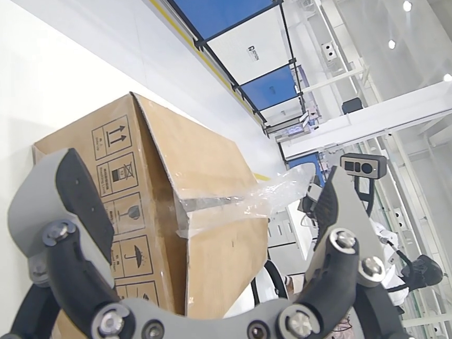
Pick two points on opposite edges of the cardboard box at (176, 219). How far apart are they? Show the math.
Actual size ≈ 25.6 cm
Endpoints: (108, 105), (229, 306)
Apparent size = √((229 - 108)² + (306 - 105)²) = 235 px
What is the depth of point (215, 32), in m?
3.134
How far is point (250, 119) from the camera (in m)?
4.926
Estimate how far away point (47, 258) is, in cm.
7.1
